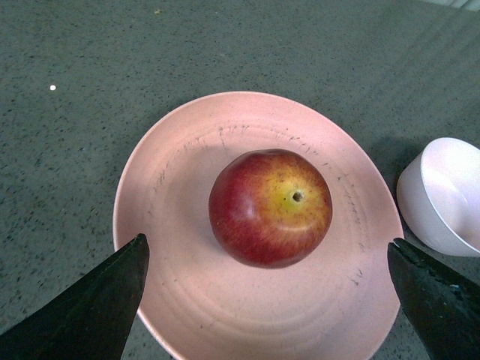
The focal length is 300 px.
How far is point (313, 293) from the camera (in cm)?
22.1
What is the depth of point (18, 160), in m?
0.206
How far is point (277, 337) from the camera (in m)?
0.200
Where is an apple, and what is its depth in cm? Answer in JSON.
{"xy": [271, 199], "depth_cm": 17.0}
